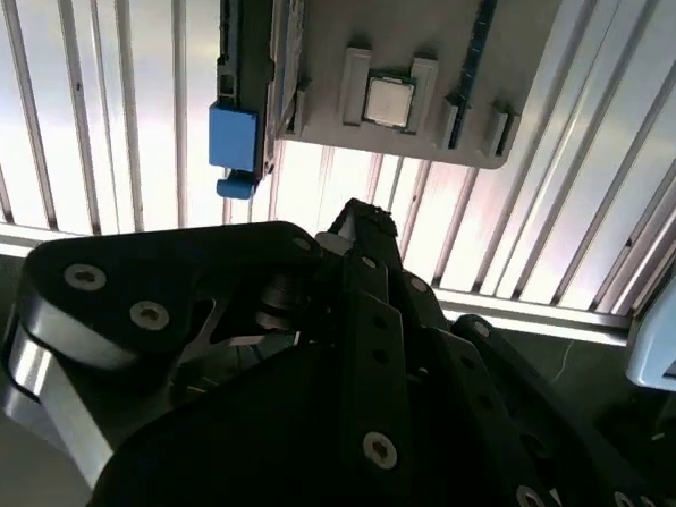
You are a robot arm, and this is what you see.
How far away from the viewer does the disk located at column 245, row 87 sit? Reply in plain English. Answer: The disk located at column 245, row 87 has a depth from the camera of 19.1cm.
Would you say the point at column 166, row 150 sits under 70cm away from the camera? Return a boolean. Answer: true
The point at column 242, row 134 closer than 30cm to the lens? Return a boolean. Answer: true
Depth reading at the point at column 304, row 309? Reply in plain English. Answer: The distance between the lens and the point at column 304, row 309 is 11.2cm.
